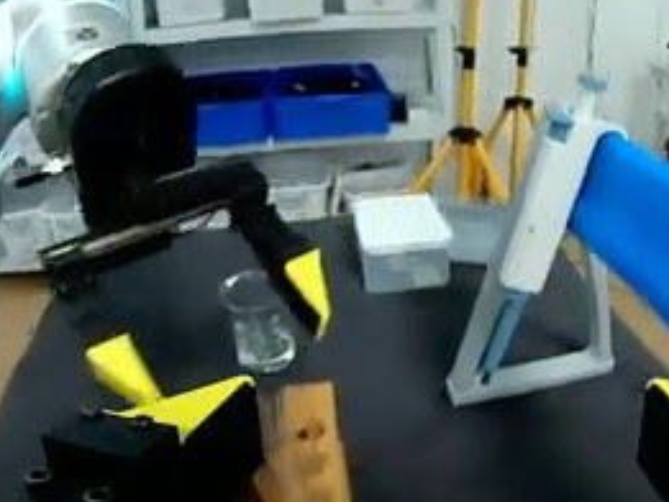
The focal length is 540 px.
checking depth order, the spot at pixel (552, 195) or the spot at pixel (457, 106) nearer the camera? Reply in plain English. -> Of the spot at pixel (552, 195) and the spot at pixel (457, 106), the one in front from the camera's view is the spot at pixel (552, 195).
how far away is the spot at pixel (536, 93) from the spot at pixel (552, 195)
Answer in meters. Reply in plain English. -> The real-world distance between the spot at pixel (552, 195) and the spot at pixel (536, 93) is approximately 2.36 m.
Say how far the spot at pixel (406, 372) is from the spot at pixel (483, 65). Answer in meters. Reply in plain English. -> As the crow flies, the spot at pixel (406, 372) to the spot at pixel (483, 65) is 2.09 m.
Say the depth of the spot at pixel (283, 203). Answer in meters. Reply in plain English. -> The camera is separated from the spot at pixel (283, 203) by 2.03 m.
